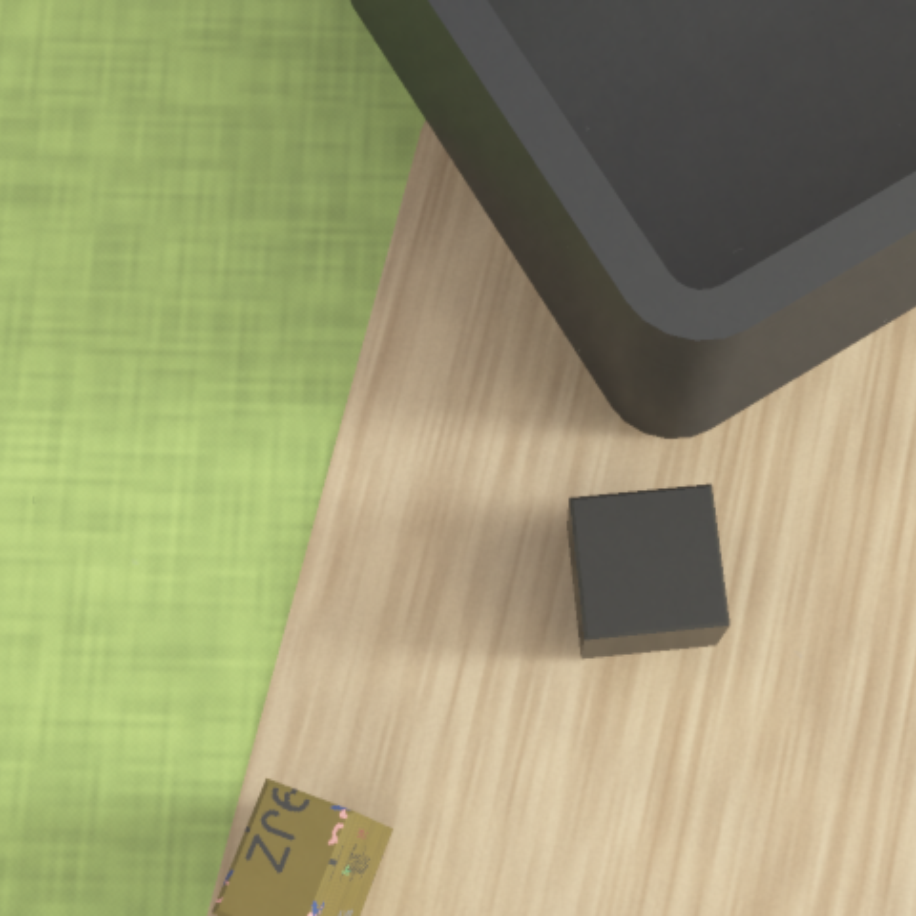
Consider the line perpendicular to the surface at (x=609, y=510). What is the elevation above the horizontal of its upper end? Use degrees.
~90°
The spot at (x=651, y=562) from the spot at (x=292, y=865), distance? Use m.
~0.085 meters
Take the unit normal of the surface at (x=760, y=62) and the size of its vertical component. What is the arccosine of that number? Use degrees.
~0°
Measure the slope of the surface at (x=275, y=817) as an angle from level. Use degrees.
~0°
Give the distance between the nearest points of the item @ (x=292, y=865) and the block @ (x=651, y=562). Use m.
~0.045 meters
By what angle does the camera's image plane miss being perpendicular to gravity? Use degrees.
~15°
